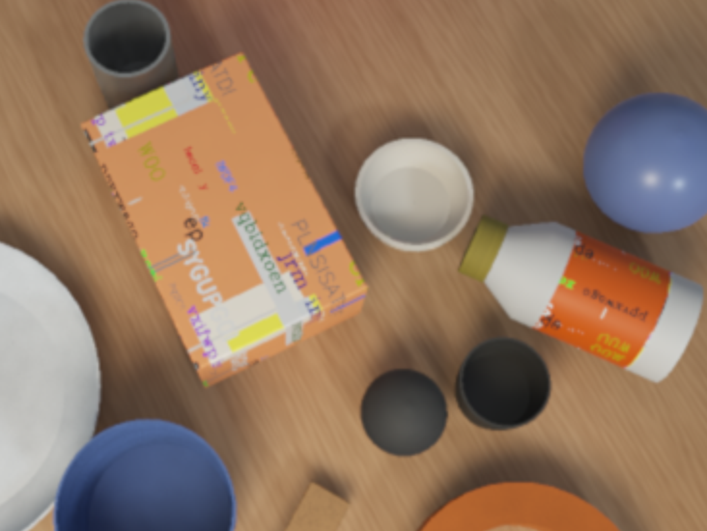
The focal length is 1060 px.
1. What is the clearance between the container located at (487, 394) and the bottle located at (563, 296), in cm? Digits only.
1.1
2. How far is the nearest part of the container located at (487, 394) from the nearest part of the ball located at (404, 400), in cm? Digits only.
0.6
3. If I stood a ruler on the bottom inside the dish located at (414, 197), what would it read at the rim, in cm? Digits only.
1.6
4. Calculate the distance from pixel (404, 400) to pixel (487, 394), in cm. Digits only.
5.7
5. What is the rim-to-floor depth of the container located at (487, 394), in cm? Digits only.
2.8
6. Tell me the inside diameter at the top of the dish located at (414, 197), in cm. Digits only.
5.2
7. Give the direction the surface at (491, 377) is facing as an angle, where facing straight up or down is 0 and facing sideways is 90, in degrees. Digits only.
0
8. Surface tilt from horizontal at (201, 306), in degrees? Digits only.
0
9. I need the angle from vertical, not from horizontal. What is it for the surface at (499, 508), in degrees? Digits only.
90
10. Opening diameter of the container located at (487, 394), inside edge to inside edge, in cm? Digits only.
3.9
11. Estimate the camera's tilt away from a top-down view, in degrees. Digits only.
16
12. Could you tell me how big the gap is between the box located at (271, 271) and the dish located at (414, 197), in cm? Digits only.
1.9
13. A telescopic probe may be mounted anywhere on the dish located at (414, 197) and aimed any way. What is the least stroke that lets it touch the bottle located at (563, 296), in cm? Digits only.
0.5
